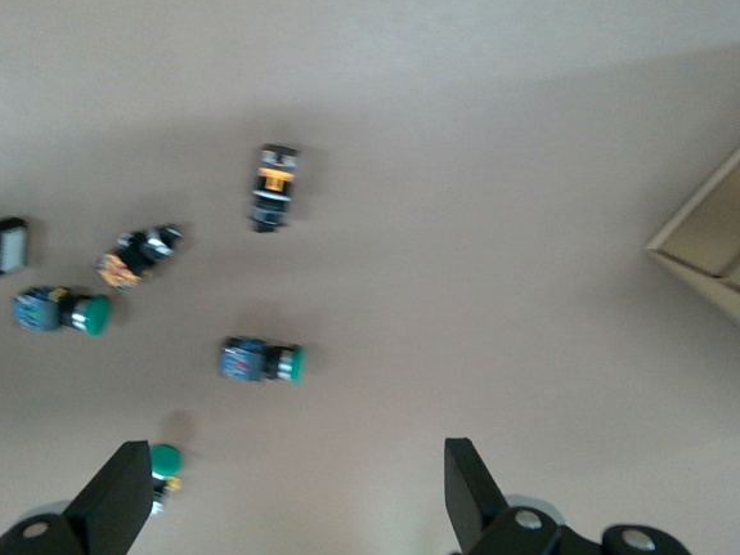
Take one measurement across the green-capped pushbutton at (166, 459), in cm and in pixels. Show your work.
Physical size ~ 3.5 cm
Edges: (166, 444), (166, 478)
Size in pixels = 478 - 444 = 34 px
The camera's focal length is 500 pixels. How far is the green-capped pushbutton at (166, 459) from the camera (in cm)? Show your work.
Depth = focal length * physical size / size in pixels = 500 * 3.5 / 34 = 51.5 cm
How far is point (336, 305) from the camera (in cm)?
49.3
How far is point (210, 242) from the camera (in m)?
0.470
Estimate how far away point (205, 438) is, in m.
0.546
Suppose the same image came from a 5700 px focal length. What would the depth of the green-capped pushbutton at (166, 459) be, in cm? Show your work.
Depth = focal length * physical size / size in pixels = 5700 * 3.5 / 34 = 586.8 cm
